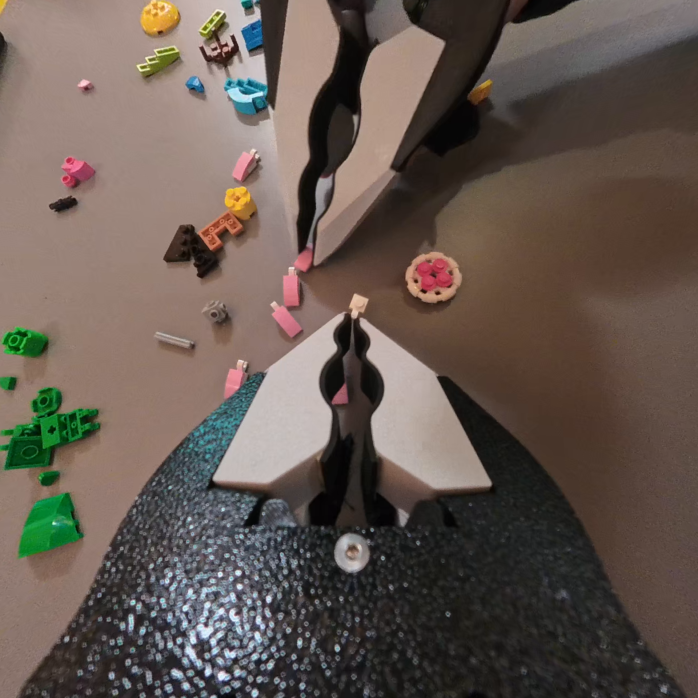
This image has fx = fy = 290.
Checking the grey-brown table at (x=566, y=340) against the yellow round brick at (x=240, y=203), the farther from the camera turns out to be the yellow round brick.
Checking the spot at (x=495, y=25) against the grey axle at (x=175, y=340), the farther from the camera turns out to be the grey axle at (x=175, y=340).
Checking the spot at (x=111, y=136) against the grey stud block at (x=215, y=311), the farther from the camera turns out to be the spot at (x=111, y=136).
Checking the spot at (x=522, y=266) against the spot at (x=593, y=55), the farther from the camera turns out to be the spot at (x=593, y=55).
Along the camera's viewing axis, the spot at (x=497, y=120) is 0.180 m out.
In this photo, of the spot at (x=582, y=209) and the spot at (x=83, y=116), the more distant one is the spot at (x=83, y=116).
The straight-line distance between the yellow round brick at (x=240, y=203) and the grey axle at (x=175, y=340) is 0.089 m.
